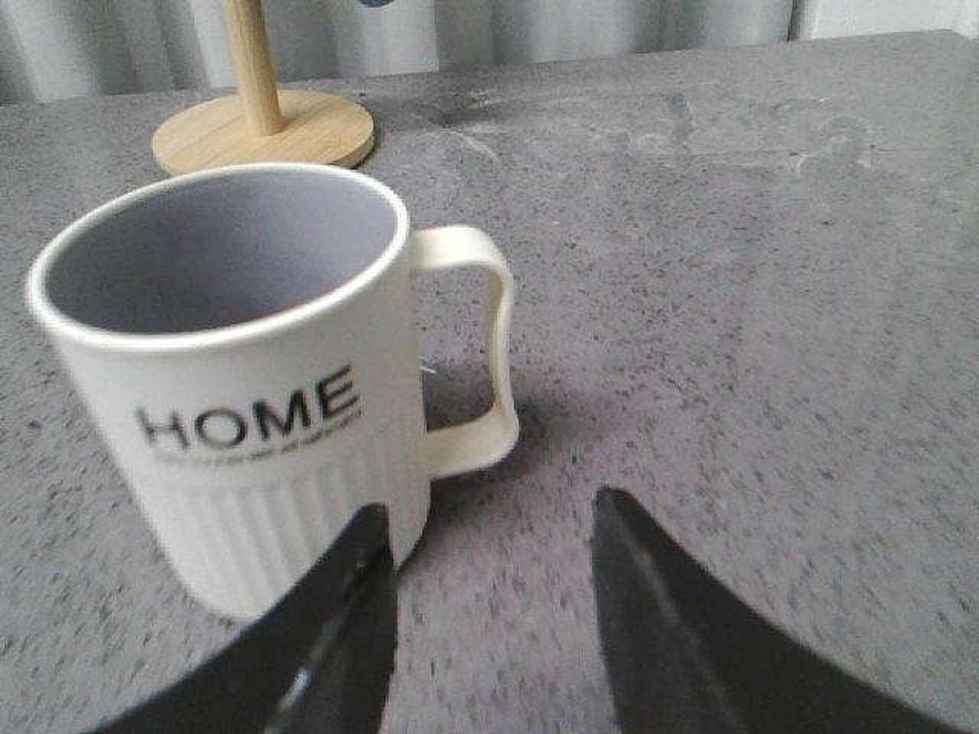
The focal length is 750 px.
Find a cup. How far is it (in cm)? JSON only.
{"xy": [225, 312], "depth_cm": 21.5}
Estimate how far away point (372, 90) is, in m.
0.53
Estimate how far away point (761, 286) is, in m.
0.32
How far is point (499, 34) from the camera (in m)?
0.57
